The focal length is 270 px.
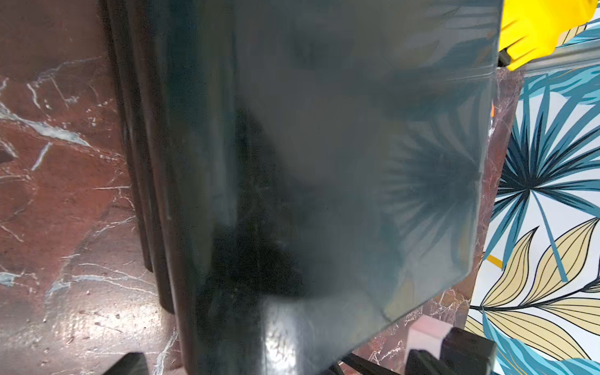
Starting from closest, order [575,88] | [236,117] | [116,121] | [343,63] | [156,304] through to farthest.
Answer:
[236,117] → [343,63] → [116,121] → [156,304] → [575,88]

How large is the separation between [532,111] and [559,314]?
43.8cm

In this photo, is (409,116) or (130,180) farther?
(130,180)

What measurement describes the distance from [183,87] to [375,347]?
513 mm

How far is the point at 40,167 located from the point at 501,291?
0.896 metres

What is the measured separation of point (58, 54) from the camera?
0.182 meters

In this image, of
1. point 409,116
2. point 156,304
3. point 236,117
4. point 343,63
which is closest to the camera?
point 236,117

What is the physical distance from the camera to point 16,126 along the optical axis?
6.72 inches

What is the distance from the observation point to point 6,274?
172mm

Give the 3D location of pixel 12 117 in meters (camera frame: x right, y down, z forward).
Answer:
(-0.194, -0.044, 0.169)

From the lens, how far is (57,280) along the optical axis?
7.50 inches

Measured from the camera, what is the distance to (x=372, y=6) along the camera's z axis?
0.358 ft

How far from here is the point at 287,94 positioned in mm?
90

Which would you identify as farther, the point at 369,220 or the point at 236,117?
the point at 369,220

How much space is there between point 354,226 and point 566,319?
77.6cm

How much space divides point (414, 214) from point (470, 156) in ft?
0.185

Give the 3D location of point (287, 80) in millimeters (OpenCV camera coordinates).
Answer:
(-4, -32, 90)

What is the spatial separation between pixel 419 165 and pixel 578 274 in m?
0.728

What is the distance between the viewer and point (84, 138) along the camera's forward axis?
0.194 metres

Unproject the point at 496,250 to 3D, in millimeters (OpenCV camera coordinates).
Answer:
(490, 151, 726)

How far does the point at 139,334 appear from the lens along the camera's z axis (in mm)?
230

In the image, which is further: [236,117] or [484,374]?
[484,374]

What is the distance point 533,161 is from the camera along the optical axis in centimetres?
70.4
